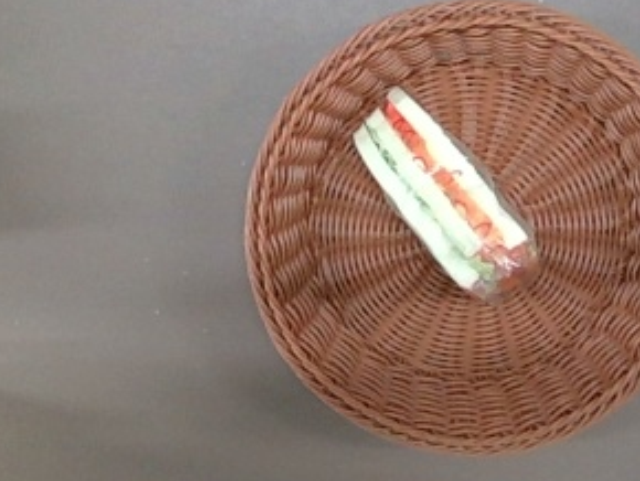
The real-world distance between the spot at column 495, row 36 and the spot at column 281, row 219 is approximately 0.180 metres.
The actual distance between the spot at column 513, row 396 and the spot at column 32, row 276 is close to 0.353 metres.
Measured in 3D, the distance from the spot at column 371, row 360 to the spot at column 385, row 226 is 0.094 metres.
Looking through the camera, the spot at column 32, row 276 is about 0.634 metres away.
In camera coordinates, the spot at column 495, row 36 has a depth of 0.529 metres.
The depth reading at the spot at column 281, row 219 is 0.566 metres.
